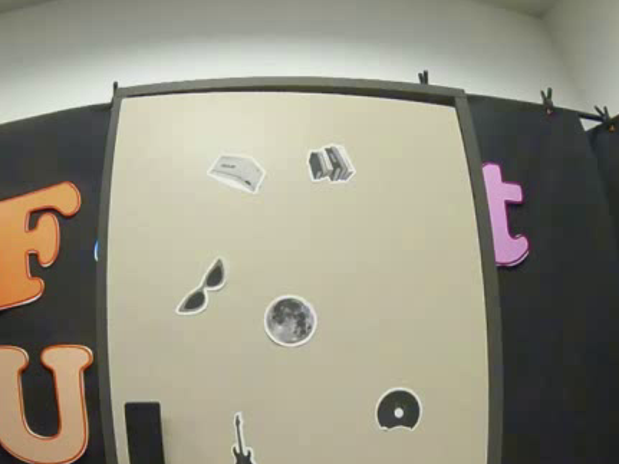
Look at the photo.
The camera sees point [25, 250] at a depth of 90.0 centimetres.
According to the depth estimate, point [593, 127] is 128.4 centimetres from the camera.
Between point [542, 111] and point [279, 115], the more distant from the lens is point [542, 111].
